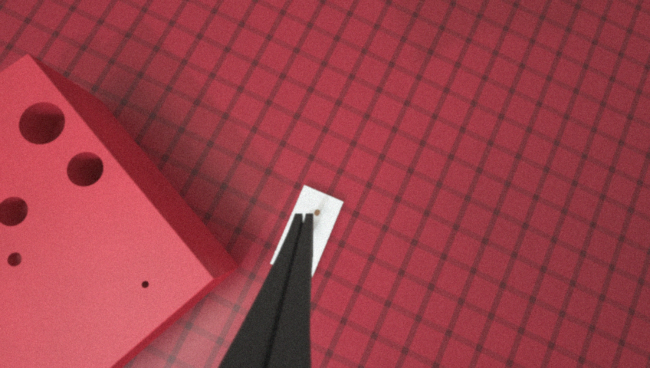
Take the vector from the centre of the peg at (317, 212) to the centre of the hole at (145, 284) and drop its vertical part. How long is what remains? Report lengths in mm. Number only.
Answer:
111
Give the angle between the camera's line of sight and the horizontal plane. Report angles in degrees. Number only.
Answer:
81
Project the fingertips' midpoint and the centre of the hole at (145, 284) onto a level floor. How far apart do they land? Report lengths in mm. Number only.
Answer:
96
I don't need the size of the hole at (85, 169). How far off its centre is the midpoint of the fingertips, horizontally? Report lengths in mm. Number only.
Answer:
137
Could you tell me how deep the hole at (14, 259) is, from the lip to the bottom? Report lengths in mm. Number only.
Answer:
6
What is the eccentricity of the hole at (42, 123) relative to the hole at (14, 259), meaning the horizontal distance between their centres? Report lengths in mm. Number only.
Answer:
81
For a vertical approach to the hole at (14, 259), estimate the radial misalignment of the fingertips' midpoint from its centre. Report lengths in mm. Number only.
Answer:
166
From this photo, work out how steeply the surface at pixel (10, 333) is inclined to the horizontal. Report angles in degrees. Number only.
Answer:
0
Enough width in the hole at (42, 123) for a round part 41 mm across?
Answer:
No
